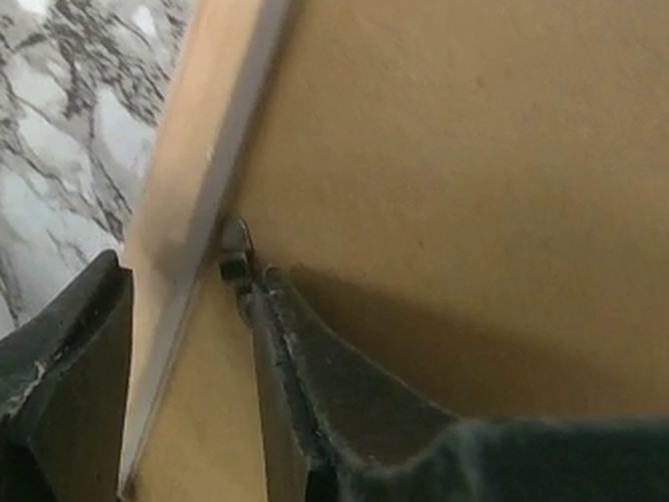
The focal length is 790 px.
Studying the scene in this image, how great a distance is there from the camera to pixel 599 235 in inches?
4.59

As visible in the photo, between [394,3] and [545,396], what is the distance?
65mm

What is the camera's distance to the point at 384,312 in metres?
0.140

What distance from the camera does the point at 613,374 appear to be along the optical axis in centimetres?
12.1

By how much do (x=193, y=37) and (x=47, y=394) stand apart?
75mm

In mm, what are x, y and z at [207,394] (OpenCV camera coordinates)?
(-27, 31, 170)

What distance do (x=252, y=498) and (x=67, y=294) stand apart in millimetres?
71

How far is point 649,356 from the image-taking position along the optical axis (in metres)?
0.118

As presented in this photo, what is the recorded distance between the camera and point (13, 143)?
210 mm

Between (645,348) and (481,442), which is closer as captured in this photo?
(481,442)

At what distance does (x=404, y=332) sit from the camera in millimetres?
139

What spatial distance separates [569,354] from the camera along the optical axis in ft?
0.406

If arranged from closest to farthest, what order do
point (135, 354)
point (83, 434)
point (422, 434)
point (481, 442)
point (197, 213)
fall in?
point (481, 442), point (422, 434), point (83, 434), point (197, 213), point (135, 354)

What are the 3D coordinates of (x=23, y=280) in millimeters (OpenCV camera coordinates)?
(-91, 9, 222)

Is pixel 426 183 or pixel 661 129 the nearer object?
pixel 661 129

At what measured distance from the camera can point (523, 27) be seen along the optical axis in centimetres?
11.4

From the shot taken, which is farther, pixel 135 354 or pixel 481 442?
pixel 135 354

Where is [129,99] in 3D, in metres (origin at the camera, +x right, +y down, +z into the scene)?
(-0.048, -0.036, 0.179)

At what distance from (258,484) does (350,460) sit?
11.1 cm

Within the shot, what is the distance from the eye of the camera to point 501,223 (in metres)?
0.124

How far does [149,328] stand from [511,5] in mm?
99

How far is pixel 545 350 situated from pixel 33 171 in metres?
0.145

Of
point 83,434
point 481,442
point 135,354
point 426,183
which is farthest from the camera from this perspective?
point 135,354
